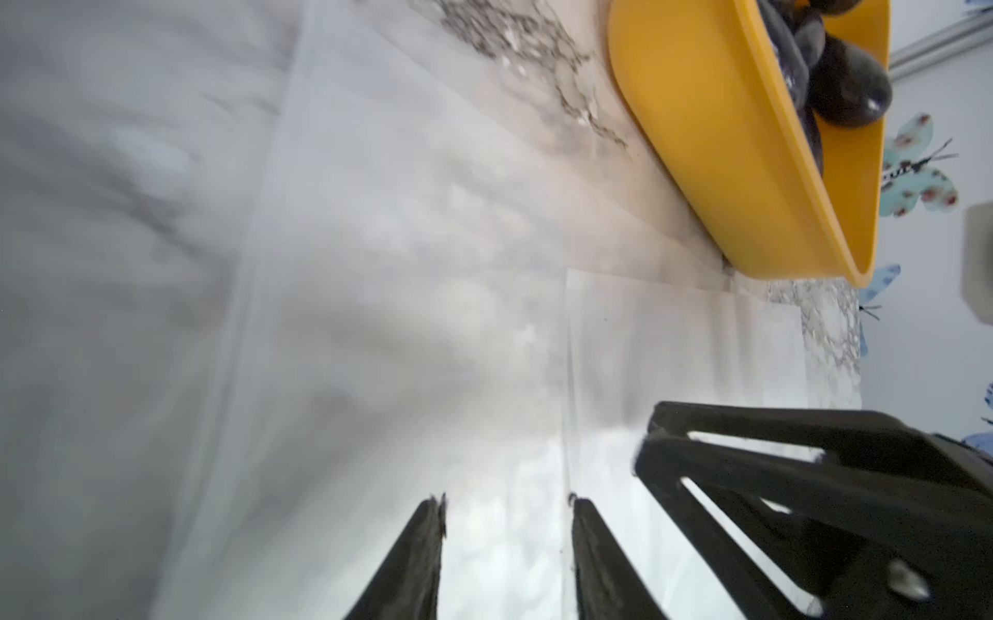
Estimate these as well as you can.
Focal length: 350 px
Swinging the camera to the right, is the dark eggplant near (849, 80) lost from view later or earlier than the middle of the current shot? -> later
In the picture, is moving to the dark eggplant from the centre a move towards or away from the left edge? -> away from
